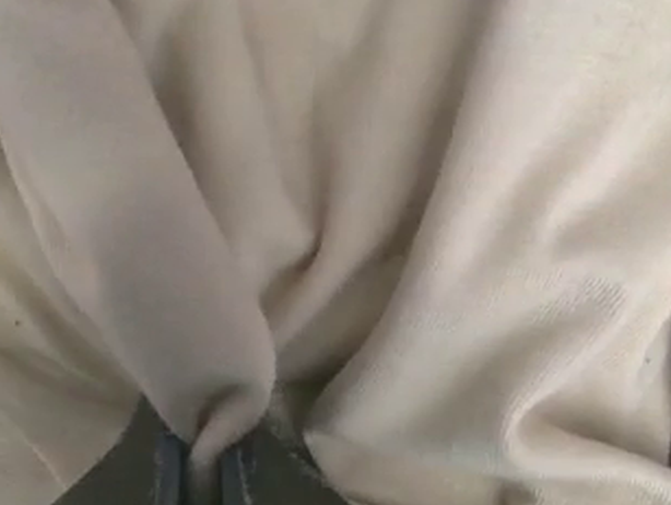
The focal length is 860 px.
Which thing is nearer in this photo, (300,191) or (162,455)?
(162,455)

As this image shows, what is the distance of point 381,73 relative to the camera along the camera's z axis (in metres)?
0.153

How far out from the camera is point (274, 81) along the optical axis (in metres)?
0.153

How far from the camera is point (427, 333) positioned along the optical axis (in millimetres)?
144

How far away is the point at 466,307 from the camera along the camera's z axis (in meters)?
0.145

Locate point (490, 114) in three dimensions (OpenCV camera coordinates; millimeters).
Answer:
(24, -22, 145)

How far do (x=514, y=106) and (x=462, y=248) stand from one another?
2.5 cm

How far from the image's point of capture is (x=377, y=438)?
152 millimetres

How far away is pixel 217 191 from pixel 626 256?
0.070 m

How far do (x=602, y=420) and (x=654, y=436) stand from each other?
0.013 m

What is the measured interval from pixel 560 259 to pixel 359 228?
0.034 meters

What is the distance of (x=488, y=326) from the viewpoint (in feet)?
0.481

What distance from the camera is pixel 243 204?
0.481 feet

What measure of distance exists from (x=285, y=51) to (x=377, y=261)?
0.133ft

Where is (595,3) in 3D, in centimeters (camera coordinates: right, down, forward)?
(4.2, -4.1, 14.9)

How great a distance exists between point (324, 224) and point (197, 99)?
31 mm

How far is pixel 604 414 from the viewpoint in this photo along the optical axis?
6.48 inches

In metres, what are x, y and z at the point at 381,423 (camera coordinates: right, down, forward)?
(0.007, 0.029, 0.150)

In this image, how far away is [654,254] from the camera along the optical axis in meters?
0.154
